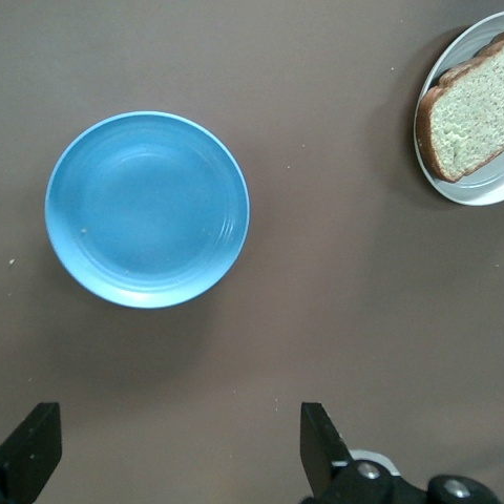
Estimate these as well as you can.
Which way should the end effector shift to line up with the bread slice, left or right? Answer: right
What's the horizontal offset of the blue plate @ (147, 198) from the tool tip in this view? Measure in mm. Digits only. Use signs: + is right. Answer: -52
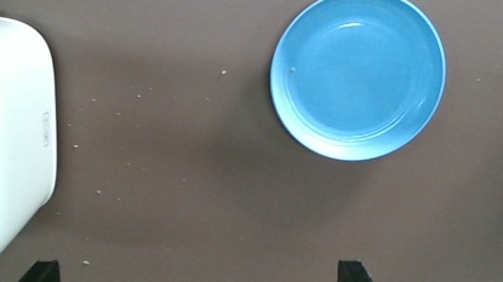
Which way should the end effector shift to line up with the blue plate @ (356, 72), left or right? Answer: right
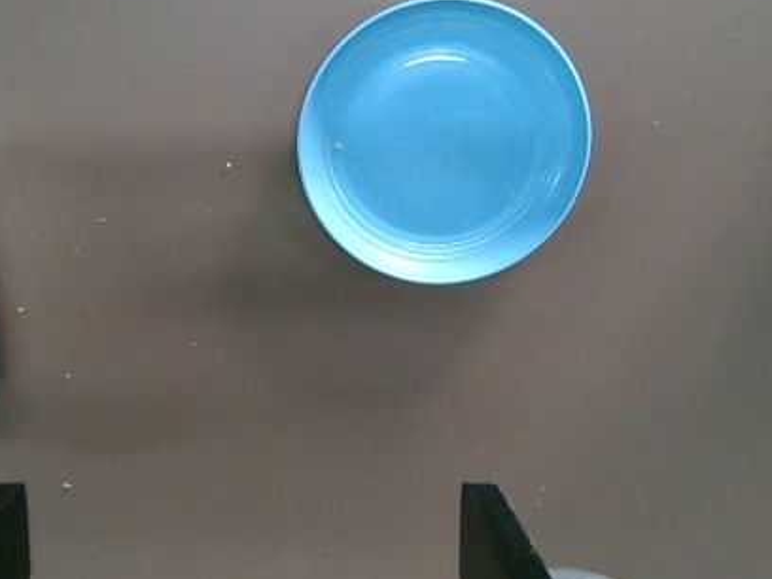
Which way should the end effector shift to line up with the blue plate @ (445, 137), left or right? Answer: right
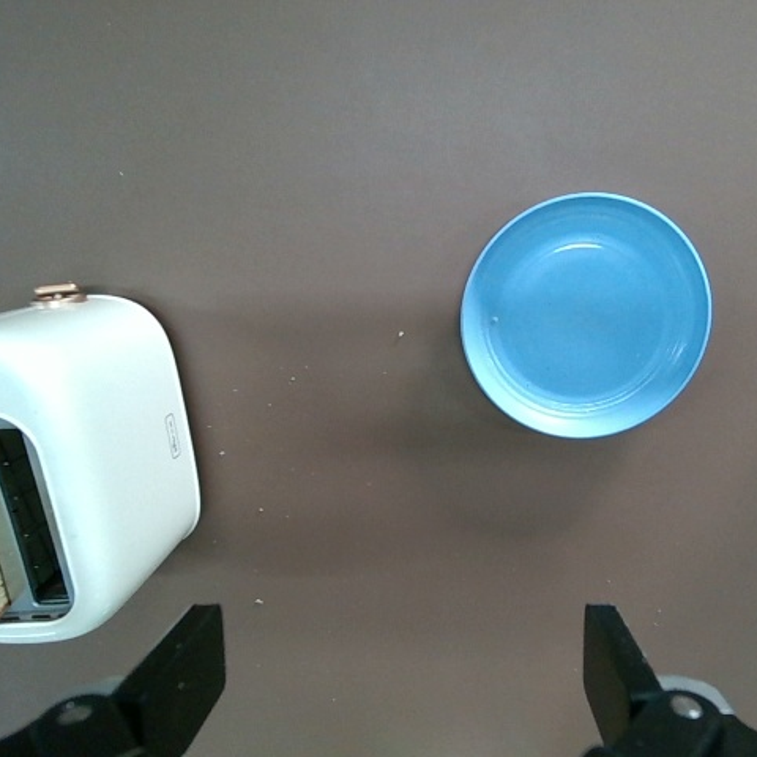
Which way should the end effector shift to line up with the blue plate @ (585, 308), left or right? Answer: right
